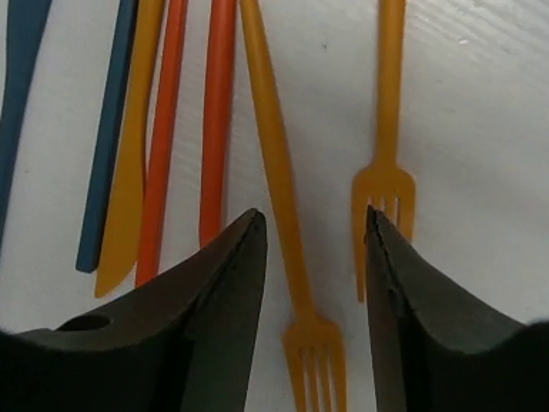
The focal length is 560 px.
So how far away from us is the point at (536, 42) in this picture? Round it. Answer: 18 cm
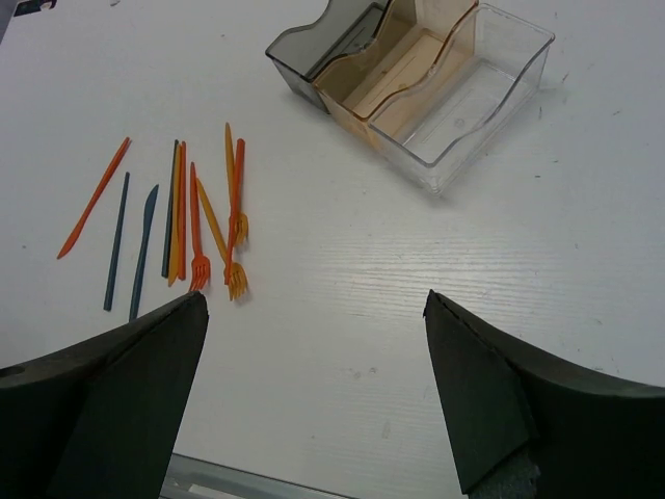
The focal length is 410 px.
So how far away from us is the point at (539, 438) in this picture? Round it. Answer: 7 cm
